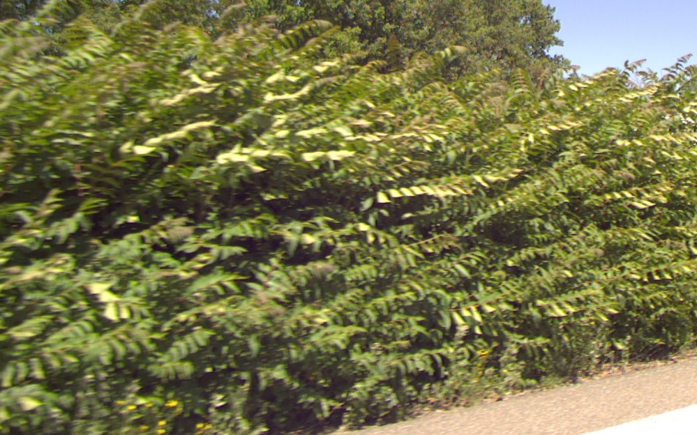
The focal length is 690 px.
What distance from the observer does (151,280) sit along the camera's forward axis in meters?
3.47

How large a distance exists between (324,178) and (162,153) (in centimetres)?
101

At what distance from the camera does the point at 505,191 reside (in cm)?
470

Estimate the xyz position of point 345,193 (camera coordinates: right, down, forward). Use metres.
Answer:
(-0.01, -0.15, 4.50)

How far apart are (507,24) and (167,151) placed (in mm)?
61686

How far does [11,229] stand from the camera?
3680 millimetres

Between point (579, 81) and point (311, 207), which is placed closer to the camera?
point (311, 207)

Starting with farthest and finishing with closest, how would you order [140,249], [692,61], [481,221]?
[692,61]
[481,221]
[140,249]

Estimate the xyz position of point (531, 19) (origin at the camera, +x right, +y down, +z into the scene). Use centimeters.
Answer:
(1926, -2010, 6954)

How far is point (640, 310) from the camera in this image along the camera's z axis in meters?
5.09

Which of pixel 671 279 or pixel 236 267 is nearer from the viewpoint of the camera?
pixel 236 267

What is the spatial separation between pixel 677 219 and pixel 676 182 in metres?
0.36

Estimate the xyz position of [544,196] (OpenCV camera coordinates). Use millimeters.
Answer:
(1380, -139, 4727)

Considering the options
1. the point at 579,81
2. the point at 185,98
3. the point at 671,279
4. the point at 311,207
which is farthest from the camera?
the point at 579,81

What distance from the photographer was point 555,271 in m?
4.34

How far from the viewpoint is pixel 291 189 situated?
435 cm

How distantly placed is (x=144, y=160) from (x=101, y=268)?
565 millimetres

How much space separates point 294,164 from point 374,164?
1.70ft

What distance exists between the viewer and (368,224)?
176 inches

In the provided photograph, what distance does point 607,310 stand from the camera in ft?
15.1

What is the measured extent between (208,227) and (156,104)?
2.39 feet

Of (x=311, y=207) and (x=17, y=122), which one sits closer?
(x=17, y=122)

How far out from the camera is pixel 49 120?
3734 mm
